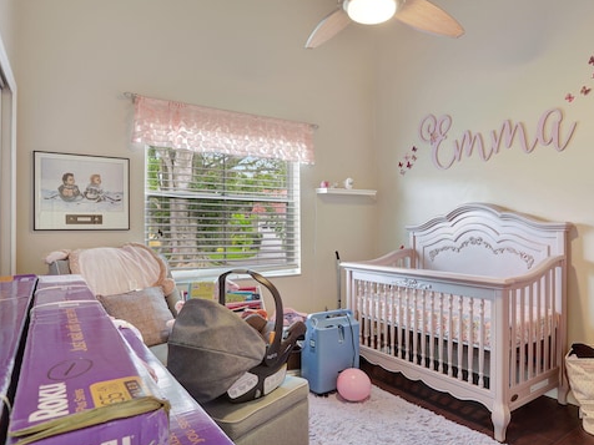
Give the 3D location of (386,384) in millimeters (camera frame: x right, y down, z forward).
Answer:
(631, 1139, 2597)

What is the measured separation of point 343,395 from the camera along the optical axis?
2290mm

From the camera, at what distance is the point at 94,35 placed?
282 centimetres

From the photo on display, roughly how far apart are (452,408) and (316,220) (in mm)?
1936

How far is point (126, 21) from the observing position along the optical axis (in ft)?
9.57

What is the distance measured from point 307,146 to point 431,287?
1.81m

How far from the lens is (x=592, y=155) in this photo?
214 centimetres

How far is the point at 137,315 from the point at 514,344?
82.2 inches

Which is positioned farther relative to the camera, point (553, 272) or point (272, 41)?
point (272, 41)

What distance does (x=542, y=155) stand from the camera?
2.40m

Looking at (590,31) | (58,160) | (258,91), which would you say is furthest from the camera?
(258,91)

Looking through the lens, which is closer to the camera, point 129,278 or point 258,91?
point 129,278

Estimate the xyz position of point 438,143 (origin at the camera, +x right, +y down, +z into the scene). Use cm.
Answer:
(121, -66, 316)

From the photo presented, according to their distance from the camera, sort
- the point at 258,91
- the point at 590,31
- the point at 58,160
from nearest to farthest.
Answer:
1. the point at 590,31
2. the point at 58,160
3. the point at 258,91

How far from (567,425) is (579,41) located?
2.25 metres

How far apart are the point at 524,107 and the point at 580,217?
2.76ft

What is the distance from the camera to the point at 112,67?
2.86m

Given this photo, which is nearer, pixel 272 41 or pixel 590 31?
pixel 590 31

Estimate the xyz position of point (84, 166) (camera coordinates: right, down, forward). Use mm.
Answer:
(-1410, -372, 2757)

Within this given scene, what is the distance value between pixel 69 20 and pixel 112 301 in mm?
1888

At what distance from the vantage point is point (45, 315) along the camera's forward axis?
2.50ft

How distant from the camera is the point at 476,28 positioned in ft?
9.37

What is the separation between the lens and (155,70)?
299cm
